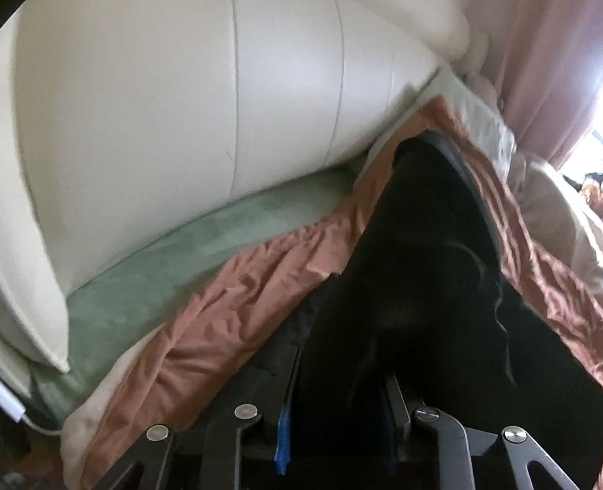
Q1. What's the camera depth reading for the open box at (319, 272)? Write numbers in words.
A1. Not found.

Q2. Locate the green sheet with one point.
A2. (164, 259)

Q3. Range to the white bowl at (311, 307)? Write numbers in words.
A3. Not in this picture.

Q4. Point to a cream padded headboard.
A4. (188, 91)

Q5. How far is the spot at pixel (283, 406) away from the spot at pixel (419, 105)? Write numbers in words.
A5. Seventy-nine centimetres.

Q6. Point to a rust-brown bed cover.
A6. (246, 312)

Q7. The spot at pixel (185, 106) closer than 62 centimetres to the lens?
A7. Yep.

